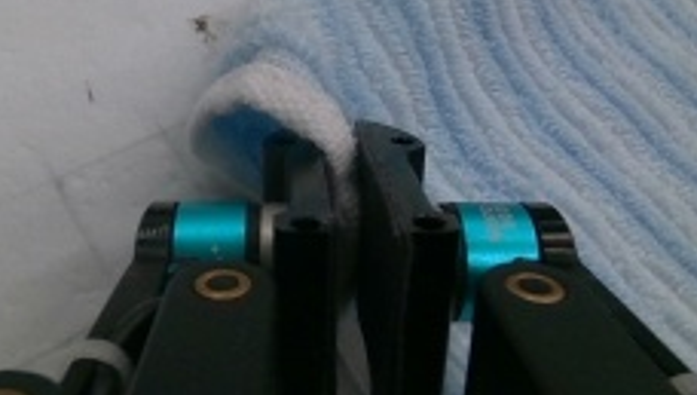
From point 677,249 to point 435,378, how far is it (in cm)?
7.8

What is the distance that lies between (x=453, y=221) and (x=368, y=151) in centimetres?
2.0

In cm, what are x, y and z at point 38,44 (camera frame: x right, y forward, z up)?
(-5.6, 11.2, 2.7)

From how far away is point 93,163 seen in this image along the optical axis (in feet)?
0.349

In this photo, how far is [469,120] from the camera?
0.126 meters

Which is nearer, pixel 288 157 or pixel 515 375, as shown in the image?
pixel 515 375

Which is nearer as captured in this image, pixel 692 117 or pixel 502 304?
pixel 502 304

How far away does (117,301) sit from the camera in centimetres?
7.3

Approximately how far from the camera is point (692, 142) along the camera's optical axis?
14.9cm

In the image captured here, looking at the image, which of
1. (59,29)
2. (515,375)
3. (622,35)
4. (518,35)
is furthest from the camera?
(622,35)

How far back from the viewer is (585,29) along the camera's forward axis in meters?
0.164

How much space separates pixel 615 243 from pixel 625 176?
1.7 centimetres

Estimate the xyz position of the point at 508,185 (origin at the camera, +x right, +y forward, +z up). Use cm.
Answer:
(2.8, 12.0, 0.2)

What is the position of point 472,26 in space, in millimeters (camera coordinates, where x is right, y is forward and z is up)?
(25, 139, 36)

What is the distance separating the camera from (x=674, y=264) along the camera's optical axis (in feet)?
0.453

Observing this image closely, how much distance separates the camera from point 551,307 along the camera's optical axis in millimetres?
71

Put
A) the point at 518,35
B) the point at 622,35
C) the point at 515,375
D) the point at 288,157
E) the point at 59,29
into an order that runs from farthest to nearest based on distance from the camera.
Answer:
the point at 622,35 > the point at 518,35 > the point at 59,29 > the point at 288,157 > the point at 515,375

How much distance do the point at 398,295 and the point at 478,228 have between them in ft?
0.044

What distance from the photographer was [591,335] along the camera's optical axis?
0.068m

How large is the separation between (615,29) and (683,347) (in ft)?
0.291

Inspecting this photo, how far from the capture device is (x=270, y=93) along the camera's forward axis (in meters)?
0.092

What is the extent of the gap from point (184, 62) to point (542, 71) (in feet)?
0.249

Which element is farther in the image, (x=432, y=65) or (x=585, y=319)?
(x=432, y=65)
